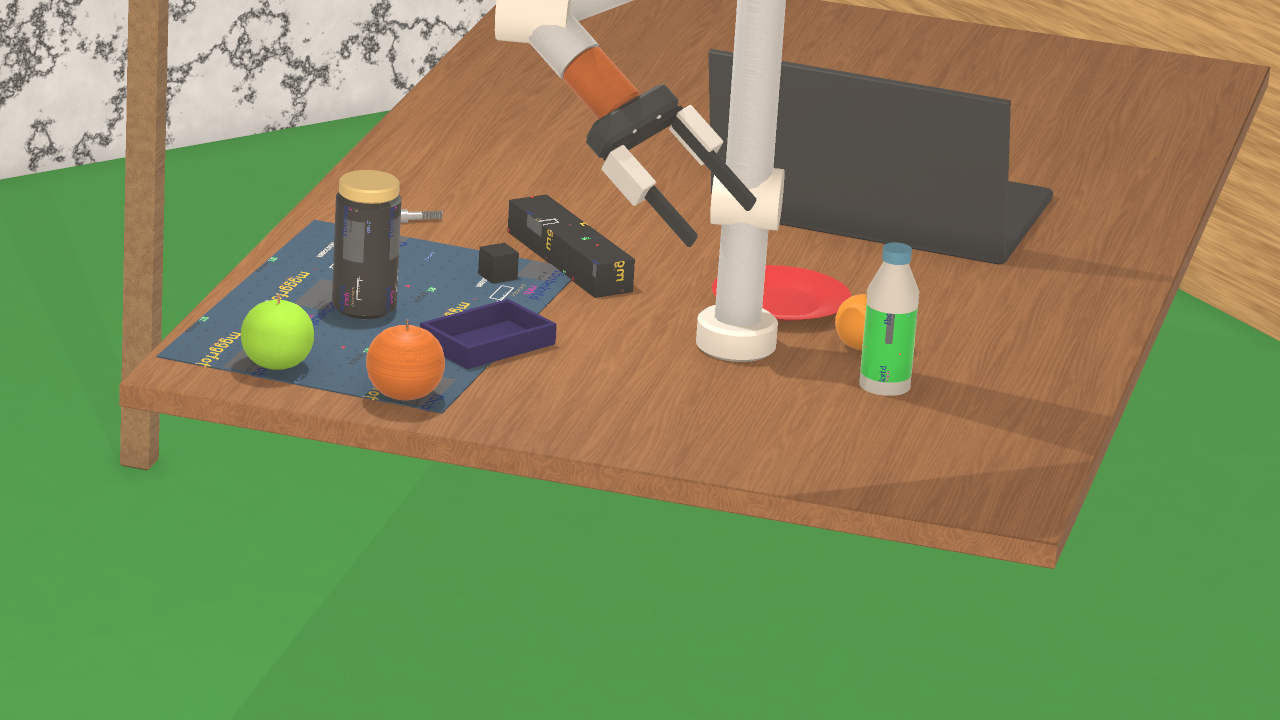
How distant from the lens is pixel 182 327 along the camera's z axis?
468.3cm

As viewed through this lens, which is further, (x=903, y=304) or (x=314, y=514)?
(x=314, y=514)

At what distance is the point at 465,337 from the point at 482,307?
0.044m

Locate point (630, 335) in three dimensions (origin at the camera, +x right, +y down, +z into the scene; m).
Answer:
(-0.010, -0.026, 4.740)

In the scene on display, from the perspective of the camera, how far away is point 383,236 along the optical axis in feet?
15.396

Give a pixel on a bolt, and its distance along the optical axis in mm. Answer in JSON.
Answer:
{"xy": [419, 215], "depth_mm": 4993}

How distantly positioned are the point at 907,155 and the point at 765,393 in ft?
1.470

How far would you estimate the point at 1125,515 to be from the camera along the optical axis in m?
6.561

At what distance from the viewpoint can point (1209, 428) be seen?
6874 millimetres

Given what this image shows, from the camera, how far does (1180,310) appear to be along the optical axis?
730.9 cm

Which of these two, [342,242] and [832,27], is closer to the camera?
[342,242]

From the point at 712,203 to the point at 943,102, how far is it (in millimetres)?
379

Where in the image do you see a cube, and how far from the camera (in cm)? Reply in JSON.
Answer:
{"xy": [498, 263], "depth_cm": 483.7}

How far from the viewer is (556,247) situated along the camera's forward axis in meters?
4.889

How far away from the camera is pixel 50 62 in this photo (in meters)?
7.487

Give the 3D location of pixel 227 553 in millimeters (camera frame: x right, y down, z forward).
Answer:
(-582, 273, 6256)

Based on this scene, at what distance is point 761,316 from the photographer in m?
4.717

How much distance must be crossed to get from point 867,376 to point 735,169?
0.257 metres

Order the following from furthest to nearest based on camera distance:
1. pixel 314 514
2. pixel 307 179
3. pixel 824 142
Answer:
pixel 307 179 → pixel 314 514 → pixel 824 142
